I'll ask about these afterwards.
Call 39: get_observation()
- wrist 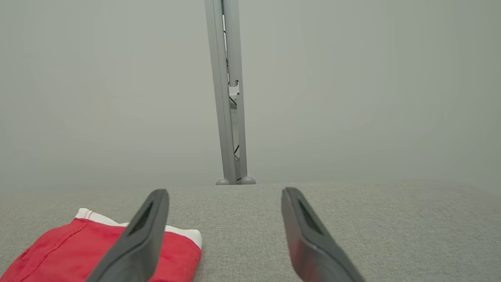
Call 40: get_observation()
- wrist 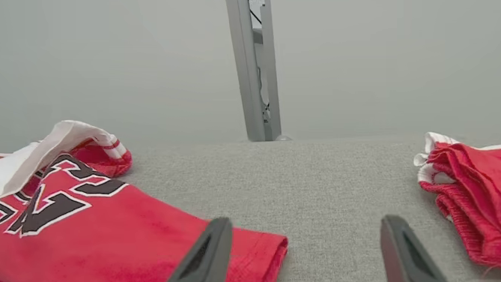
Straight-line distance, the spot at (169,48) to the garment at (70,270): 52.4cm.
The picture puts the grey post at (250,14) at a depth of 64.6cm.
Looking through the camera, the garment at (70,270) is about 20.3cm away.
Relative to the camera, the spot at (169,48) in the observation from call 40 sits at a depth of 67.6cm.
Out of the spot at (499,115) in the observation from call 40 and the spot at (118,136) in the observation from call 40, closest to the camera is the spot at (499,115) in the observation from call 40.
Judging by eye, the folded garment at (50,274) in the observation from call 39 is 19.9cm from the camera.
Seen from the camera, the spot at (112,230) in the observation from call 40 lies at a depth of 23.6cm.
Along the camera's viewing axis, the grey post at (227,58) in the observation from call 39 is 68.6cm out.
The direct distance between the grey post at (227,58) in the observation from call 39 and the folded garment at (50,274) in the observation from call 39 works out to 58.2cm.
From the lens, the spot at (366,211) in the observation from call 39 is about 37.6cm away.
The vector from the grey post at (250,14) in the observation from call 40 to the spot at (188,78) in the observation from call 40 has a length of 15.1cm.
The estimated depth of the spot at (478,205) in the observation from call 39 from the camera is 39.6cm.
